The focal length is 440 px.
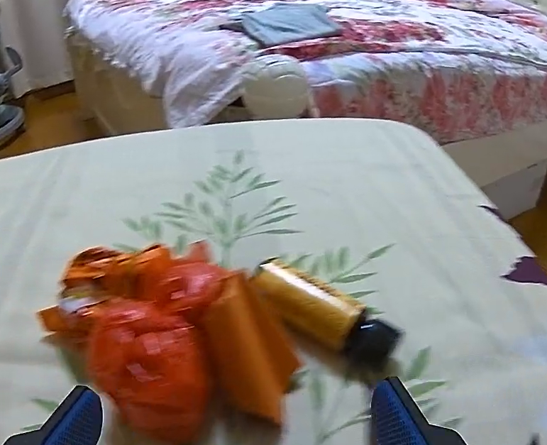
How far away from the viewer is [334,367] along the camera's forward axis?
179 mm

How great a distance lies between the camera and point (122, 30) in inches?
39.01

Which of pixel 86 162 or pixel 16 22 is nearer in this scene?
pixel 86 162

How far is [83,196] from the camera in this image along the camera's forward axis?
29.1 centimetres

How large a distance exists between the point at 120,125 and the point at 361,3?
90.6cm

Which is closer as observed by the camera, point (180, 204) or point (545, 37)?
point (180, 204)

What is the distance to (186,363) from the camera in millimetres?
132

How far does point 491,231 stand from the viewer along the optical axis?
27.1 cm

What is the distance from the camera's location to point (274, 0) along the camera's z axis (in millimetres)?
1126

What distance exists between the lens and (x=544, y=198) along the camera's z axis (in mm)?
1524

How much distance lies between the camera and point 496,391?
0.552ft

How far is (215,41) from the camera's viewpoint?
0.668 m

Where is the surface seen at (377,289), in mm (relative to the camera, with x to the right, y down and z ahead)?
(54, 34, 220)

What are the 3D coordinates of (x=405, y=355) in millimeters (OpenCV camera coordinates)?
(61, 59, 185)

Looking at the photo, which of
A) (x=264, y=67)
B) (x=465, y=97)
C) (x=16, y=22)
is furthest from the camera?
(x=16, y=22)

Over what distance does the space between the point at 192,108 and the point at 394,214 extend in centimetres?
44.2

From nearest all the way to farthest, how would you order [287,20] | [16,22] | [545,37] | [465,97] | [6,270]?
[6,270] < [287,20] < [465,97] < [545,37] < [16,22]

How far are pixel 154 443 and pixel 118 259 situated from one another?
0.080 meters

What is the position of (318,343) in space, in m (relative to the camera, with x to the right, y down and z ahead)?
(0.021, 0.054, 0.190)

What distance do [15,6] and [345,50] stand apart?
7.783 feet

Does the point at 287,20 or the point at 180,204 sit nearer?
the point at 180,204

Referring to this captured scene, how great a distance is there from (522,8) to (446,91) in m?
1.154

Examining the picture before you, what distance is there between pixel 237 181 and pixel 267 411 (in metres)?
0.188
